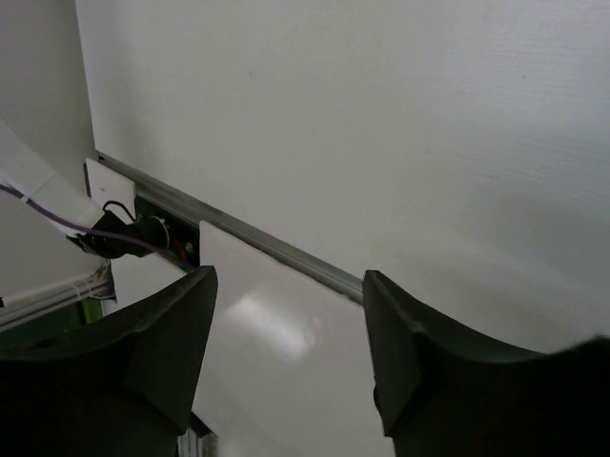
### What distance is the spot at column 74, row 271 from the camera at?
around 89.2 cm

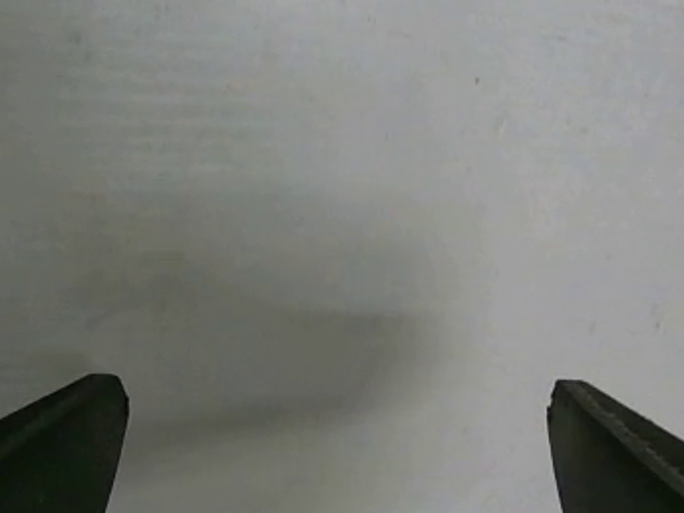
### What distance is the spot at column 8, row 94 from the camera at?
around 13.4 cm

